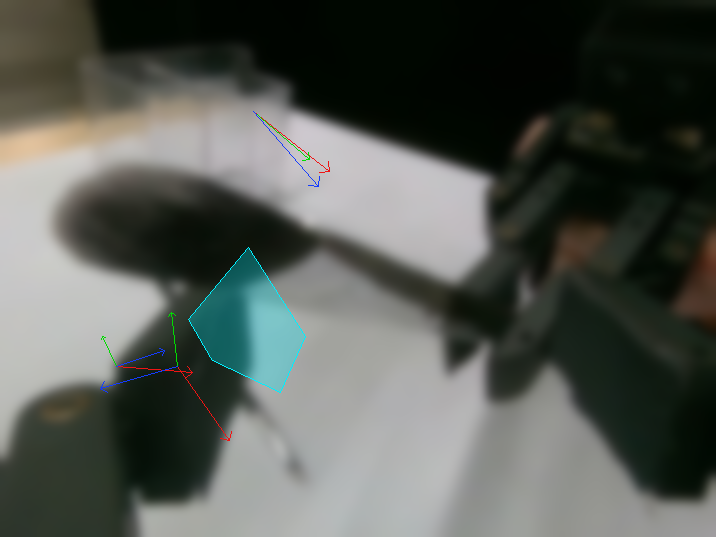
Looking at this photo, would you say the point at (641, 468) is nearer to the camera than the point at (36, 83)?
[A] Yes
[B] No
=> A
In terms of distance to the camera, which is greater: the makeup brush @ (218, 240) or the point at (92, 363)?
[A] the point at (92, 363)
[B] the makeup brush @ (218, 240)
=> A
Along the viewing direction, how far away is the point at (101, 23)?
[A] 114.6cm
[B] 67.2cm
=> A
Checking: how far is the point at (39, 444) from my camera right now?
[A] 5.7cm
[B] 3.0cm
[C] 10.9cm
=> A
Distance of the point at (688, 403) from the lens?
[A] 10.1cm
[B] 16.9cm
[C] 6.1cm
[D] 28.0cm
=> C
